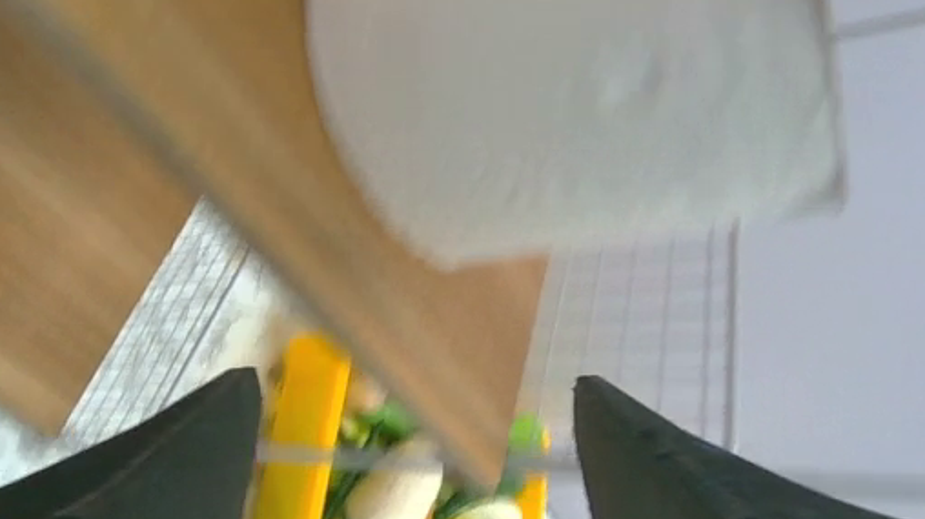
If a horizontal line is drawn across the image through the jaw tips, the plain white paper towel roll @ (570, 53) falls above it.
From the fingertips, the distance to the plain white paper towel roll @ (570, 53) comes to 7.2 cm.
